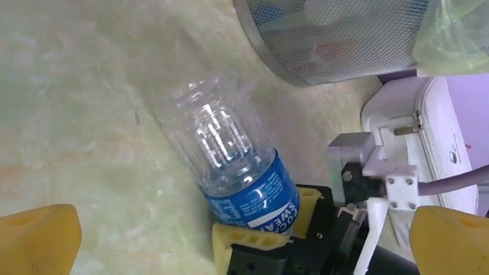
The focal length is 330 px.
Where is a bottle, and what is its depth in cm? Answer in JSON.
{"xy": [260, 184], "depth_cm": 22.4}
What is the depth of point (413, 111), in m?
0.458
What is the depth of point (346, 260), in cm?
19.9
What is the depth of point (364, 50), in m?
0.305
